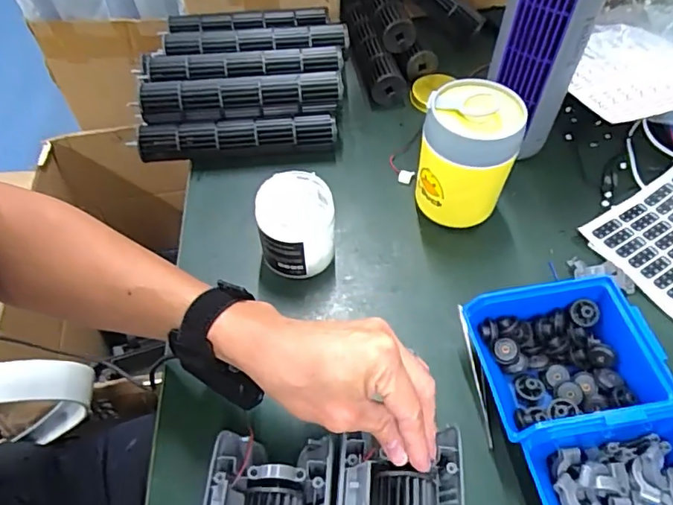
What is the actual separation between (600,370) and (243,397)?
0.30 metres

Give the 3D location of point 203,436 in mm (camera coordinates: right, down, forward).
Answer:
(-113, 156, 443)

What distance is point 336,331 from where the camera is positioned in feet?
1.15

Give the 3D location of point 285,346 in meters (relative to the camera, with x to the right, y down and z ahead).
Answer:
(-0.034, 0.063, 0.347)

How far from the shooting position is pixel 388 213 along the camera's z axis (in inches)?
23.32

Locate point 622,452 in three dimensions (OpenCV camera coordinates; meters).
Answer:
(0.222, 0.156, 0.405)

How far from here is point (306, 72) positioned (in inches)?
23.79

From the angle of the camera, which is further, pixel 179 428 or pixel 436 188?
pixel 436 188

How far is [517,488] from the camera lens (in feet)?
1.31

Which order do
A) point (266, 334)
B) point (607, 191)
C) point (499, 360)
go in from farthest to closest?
point (607, 191) > point (499, 360) > point (266, 334)

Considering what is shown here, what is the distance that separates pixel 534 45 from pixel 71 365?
1.956ft

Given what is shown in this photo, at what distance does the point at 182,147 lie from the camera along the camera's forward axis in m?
0.61

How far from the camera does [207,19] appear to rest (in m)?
0.73

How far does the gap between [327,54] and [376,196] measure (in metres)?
0.18

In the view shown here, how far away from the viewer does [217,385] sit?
396 mm

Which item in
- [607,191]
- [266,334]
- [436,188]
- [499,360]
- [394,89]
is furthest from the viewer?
[394,89]

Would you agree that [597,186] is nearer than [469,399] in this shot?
No

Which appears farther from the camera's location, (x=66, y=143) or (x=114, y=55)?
(x=114, y=55)

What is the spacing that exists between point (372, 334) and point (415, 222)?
26.2 centimetres

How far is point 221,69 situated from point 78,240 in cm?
31.8

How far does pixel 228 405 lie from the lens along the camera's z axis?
460 mm

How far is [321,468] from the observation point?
372 millimetres

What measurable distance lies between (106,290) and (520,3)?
1.502 ft
